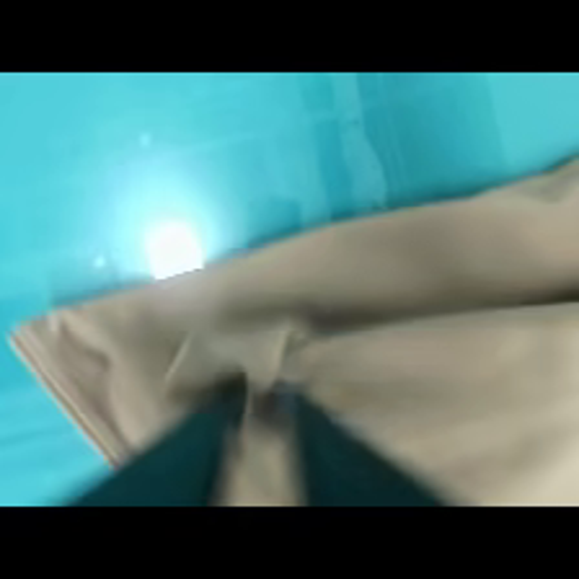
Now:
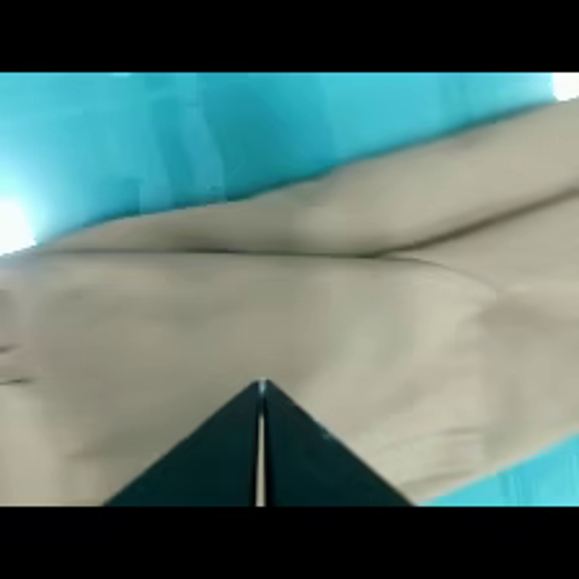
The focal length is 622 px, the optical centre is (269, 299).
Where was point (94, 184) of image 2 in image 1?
[308, 187]
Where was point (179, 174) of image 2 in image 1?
[397, 173]
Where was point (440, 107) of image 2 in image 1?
out of view
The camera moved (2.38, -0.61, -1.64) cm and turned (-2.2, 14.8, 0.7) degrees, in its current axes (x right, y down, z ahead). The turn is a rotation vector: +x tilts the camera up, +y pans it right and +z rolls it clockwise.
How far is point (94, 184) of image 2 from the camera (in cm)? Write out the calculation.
Same point in image 1: (308, 187)
Lens distortion: small
Corrected for the turn = (308, 187) rotated by (2.2, -14.8, -0.7) degrees = (144, 160)
Parallax in x = 144 - 94 = 50 px
Pixels from centre = 144 - 269 = -125 px
Depth = (focal length * move right - pixels from centre * move ahead) / parallax = (622 * 2.38 - (-125) * (-1.64)) / 50 = (1480.36 - 205) / 50 = 1275.36 / 50 = 25.5 cm
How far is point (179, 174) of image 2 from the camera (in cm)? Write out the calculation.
Same point in image 1: (397, 173)
Lens distortion: small
Corrected for the turn = (397, 173) rotated by (2.2, -14.8, -0.7) degrees = (233, 150)
Parallax in x = 233 - 179 = 54 px
Pixels from centre = 233 - 269 = -36 px
Depth = (focal length * move right - pixels from centre * move ahead) / parallax = (622 * 2.38 - (-36) * (-1.64)) / 54 = (1480.36 - 59.04) / 54 = 1421.32 / 54 = 26.3 cm
